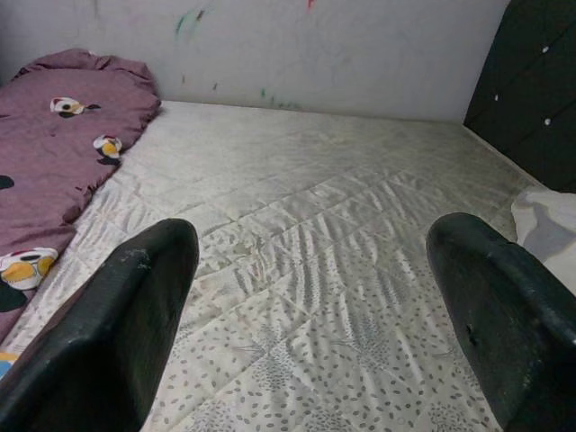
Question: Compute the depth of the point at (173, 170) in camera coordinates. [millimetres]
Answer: 920mm

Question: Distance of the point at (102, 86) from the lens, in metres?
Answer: 1.162m

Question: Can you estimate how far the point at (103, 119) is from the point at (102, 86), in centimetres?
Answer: 18.1cm

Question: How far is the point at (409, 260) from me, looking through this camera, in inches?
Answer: 28.4in

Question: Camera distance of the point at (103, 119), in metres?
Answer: 1.056m

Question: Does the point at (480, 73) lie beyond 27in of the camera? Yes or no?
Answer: Yes

